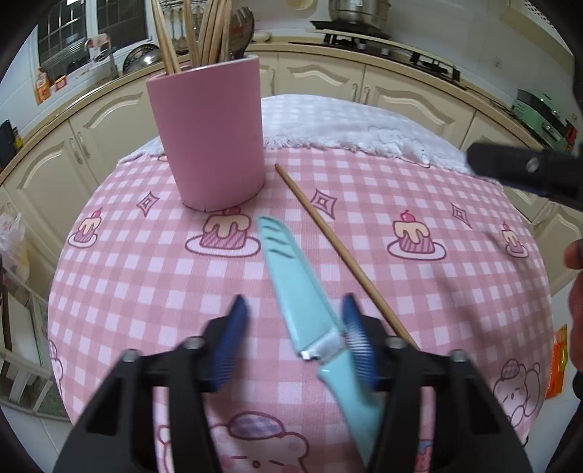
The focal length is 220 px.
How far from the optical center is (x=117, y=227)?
0.15 metres

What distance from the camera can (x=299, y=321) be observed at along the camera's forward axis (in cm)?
11.6

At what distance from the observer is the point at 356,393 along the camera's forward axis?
0.09 meters

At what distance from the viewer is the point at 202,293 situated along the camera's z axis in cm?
12.7

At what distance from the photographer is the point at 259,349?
0.11m

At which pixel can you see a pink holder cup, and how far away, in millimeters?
(211, 134), 120 millimeters

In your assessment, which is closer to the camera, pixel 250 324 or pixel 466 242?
pixel 250 324

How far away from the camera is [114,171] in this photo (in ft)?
0.69

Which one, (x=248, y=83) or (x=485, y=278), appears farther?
(x=485, y=278)

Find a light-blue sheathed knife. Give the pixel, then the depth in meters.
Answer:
[302,291], 0.127 meters

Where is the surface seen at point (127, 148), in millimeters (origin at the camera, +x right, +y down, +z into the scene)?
(-794, -452, 780)

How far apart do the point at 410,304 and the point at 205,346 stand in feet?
0.39

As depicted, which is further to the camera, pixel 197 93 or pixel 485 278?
pixel 485 278

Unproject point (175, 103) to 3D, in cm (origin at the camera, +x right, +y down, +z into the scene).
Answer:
(-6.8, -8.1, 9.7)

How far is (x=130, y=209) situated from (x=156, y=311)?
0.377ft

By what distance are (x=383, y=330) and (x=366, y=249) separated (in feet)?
0.24

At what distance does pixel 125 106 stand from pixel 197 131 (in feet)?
3.37

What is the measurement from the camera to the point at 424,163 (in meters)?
0.23

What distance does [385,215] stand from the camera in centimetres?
17.2
